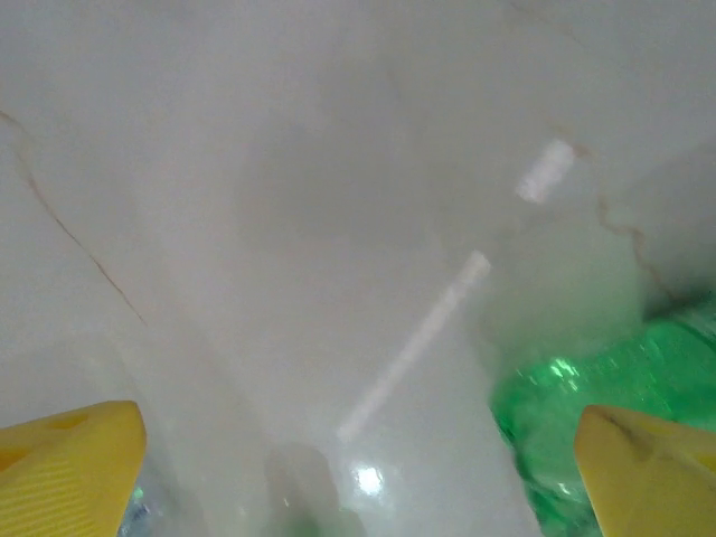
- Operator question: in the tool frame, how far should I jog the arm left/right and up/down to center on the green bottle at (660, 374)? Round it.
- 12 cm to the right / 4 cm down
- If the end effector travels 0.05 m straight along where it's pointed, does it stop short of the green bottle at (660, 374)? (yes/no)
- yes
